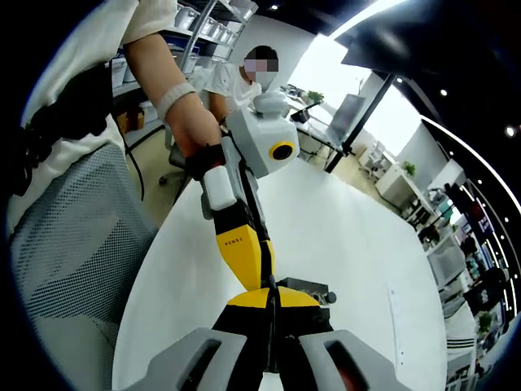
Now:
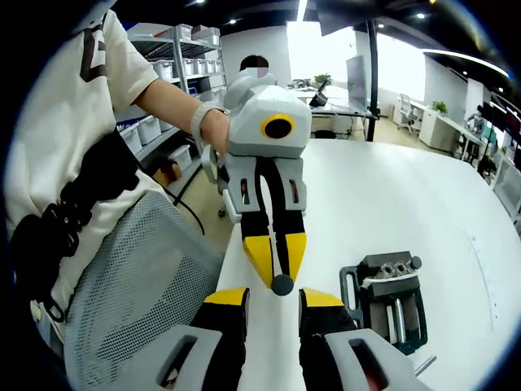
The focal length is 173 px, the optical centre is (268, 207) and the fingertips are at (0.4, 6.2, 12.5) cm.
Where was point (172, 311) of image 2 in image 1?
[97, 276]
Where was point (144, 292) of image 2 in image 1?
[75, 249]
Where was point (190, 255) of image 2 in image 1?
[126, 221]
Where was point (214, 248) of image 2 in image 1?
[147, 219]
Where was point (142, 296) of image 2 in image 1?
[73, 253]
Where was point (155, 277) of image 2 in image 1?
[88, 235]
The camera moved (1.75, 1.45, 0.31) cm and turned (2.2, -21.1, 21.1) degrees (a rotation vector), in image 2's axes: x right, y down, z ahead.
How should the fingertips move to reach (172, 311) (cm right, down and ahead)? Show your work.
In image 1: (97, 276)
Lens distortion: too large to triangulate
Estimated depth ≈ 19.4 cm
Right of the camera ≈ -14.4 cm
Down from the camera ≈ 15.6 cm
From the fingertips = (right, down, depth) - fingertips = (-14.4, 15.6, 19.4) - (0.4, 6.2, 12.5) = (-14.8, 9.4, 6.9) cm
Would closing now pinch that exact spot? no
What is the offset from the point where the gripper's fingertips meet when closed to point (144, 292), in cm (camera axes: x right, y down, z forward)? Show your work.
In image 1: (75, 249)
Lens distortion: too large to triangulate
Estimated depth ≈ 17.1 cm
Right of the camera ≈ -17.2 cm
Down from the camera ≈ 11.8 cm
From the fingertips = (right, down, depth) - fingertips = (-17.2, 11.8, 17.1) - (0.4, 6.2, 12.5) = (-17.6, 5.6, 4.6) cm
Would closing now pinch that exact spot? no
